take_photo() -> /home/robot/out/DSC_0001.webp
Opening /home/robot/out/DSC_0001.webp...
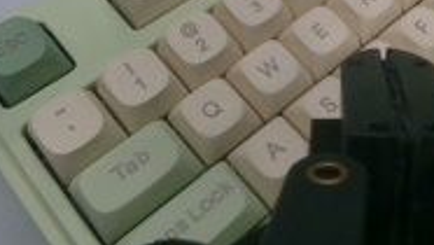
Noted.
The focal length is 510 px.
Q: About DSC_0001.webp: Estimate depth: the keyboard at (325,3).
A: 15cm
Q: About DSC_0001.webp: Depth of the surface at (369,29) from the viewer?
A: 14cm
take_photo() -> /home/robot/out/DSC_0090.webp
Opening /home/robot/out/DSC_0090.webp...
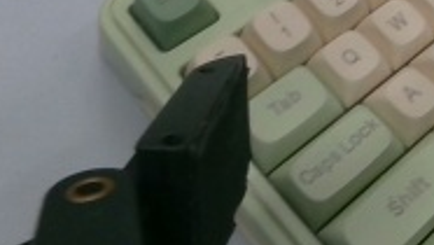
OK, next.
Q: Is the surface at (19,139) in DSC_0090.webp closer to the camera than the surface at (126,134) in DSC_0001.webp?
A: no
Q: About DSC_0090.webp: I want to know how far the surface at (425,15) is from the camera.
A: 14cm
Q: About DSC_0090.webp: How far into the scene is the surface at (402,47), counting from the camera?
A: 14cm
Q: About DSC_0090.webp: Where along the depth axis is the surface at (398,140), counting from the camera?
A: 13cm
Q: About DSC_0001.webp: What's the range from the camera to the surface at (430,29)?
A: 14cm
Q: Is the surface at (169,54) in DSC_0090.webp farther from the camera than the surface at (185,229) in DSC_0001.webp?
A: yes
